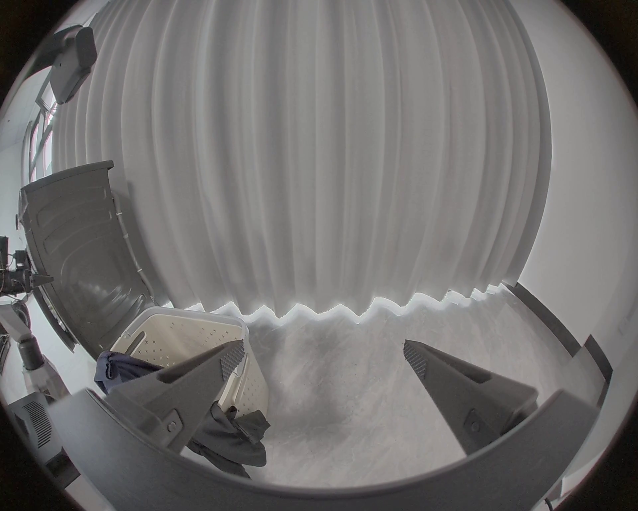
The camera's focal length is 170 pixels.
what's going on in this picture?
A wide fisheye view from a gripper shows its two open jaws, a light plastic basket with dark cloth hanging out of it, and a grey curtain across the background.

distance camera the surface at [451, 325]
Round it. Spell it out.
Twenty-eight inches

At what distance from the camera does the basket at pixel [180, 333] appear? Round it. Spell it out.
Seventeen inches

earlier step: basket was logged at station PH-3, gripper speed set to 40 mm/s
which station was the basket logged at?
The basket was logged at station PH-3.

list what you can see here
Two gripper jaws, a perforated basket, dark cloth, a long curtain, a grey panel-like object, part of a robot arm and a pale floor.

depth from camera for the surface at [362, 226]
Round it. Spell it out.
Twenty-five inches

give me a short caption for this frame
Gripper open above a pale floor beside a laundry basket, with a long curtain behind.

